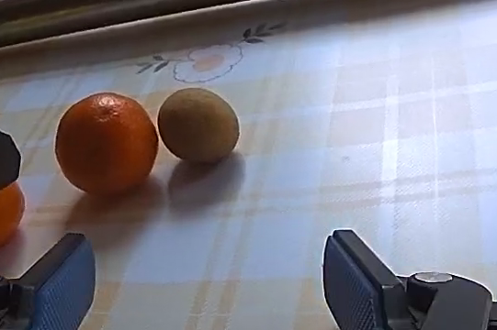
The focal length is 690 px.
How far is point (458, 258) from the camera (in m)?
0.167
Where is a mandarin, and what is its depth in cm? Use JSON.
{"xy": [105, 133], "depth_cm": 22.5}
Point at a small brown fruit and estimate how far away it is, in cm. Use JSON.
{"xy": [197, 121], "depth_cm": 22.7}
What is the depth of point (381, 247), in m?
0.180
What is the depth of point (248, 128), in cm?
24.8
